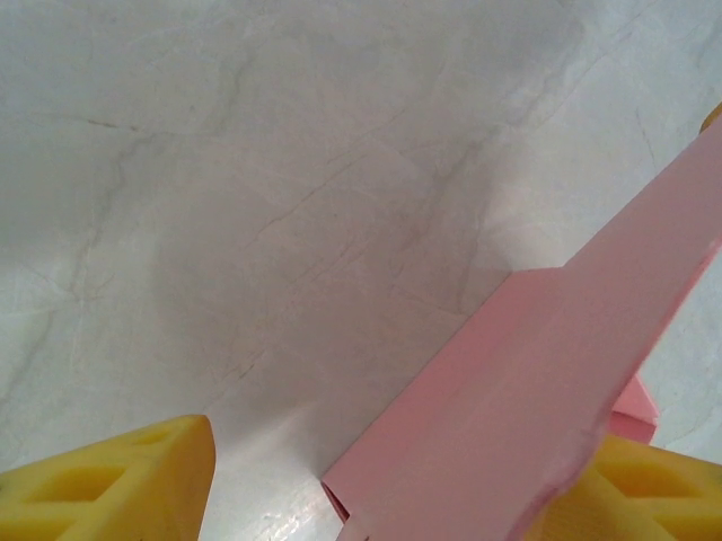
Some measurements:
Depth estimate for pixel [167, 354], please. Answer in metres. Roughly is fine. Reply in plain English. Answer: The image puts pixel [167, 354] at a depth of 0.18 m.
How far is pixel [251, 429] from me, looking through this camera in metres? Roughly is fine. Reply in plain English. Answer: Along the camera's viewing axis, pixel [251, 429] is 0.19 m out.
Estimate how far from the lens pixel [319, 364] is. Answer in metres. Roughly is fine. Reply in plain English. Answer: The range from the camera to pixel [319, 364] is 0.20 m.
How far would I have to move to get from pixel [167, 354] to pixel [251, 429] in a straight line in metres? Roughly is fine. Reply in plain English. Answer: Straight-line distance, pixel [167, 354] to pixel [251, 429]: 0.05 m.
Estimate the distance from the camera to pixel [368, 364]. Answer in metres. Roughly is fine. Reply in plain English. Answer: The camera is separated from pixel [368, 364] by 0.21 m.
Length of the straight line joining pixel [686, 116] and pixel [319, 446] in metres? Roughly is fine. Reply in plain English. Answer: The 3D distance between pixel [686, 116] and pixel [319, 446] comes to 0.34 m.
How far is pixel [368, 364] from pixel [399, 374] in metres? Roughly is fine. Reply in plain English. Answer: The real-world distance between pixel [368, 364] and pixel [399, 374] is approximately 0.02 m.
